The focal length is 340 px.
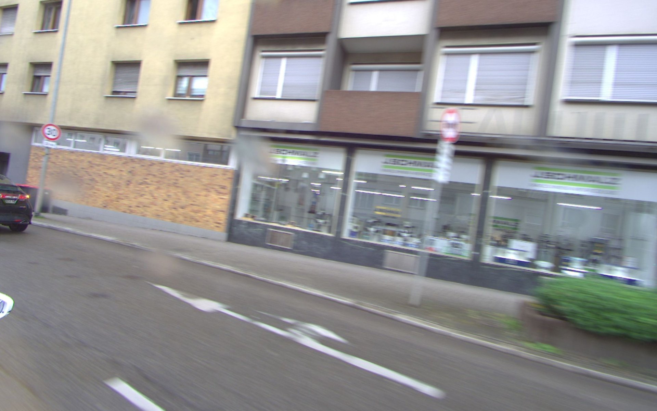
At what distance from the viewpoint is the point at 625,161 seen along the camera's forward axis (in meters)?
7.73

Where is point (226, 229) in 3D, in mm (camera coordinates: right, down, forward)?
(-3590, 501, 11689)

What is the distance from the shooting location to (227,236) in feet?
38.4

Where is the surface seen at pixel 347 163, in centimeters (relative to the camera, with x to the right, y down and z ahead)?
(54, -150, 1031)

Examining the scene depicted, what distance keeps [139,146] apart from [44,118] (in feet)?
16.9

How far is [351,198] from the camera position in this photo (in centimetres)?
1047

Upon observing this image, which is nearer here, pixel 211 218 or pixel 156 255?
pixel 156 255

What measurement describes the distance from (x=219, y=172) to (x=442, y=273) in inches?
318

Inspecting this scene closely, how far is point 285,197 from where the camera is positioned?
15712 millimetres

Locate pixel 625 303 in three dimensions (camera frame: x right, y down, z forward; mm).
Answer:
(3706, 1067, 4236)

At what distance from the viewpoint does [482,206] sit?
353 inches

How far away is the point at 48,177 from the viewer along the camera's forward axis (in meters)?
15.1

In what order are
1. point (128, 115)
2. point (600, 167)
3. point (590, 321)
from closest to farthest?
point (590, 321) < point (600, 167) < point (128, 115)

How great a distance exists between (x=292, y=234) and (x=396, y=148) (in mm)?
4088

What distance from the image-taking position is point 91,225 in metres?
12.1

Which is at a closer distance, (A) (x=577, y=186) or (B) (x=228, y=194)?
(A) (x=577, y=186)

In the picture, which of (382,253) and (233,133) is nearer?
(382,253)

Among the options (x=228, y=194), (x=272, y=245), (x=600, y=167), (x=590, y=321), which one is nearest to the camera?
(x=590, y=321)

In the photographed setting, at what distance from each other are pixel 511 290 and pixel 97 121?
51.9 ft

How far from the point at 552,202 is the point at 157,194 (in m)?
14.6

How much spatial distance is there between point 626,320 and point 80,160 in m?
18.0

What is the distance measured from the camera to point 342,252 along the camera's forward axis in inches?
401

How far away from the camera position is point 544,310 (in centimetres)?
521
